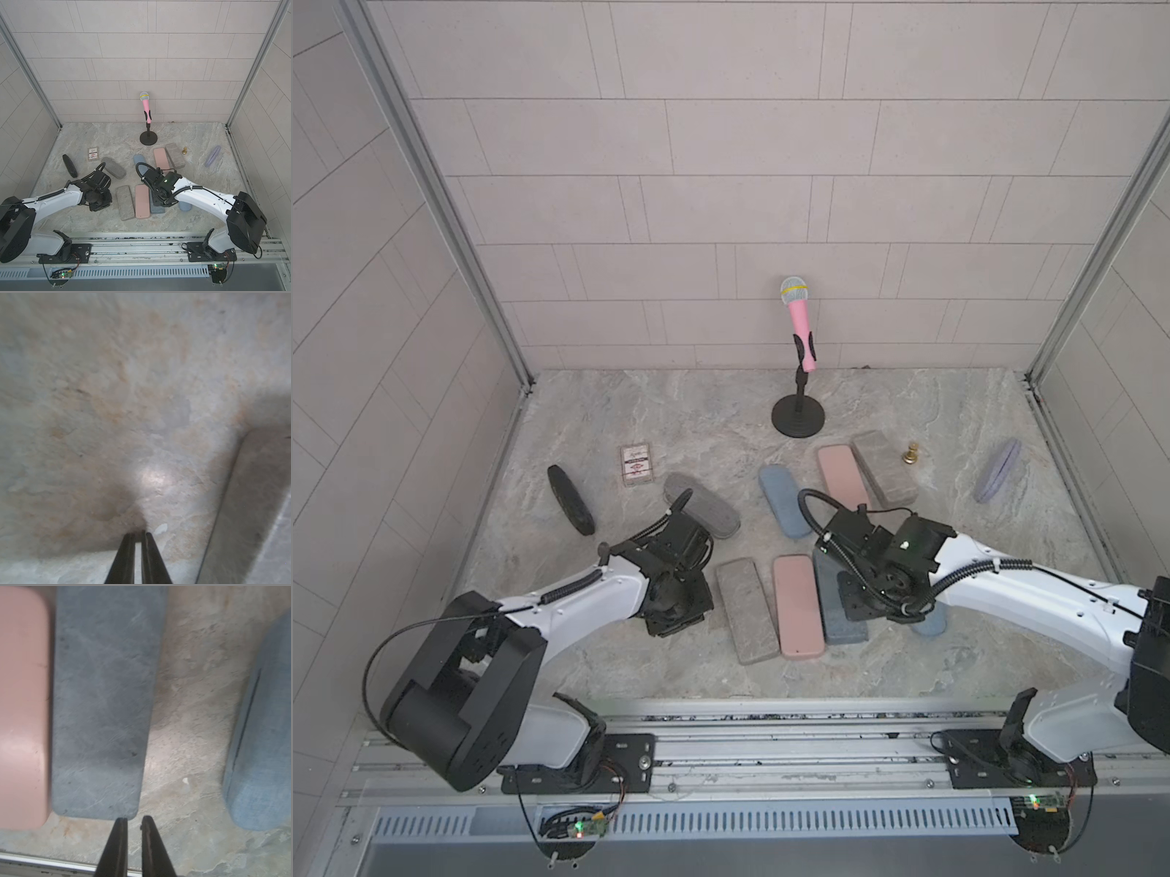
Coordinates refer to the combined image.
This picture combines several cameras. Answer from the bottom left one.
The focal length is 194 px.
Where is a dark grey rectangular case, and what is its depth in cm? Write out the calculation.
Location: (104, 687)
Edge pixels: (53, 685), (153, 693)
Span in the image = √((153 − 53)² + (693 − 685)²) = 100 px
True span ≈ 6.6 cm
Distance from the camera = focal length × true span / span in the image = 194 × 6.6 / 100 = 12.8 cm
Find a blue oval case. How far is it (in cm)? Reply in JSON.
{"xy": [289, 717], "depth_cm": 13.0}
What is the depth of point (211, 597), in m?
0.15
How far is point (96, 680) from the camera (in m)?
0.12
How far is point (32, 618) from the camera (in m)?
0.12
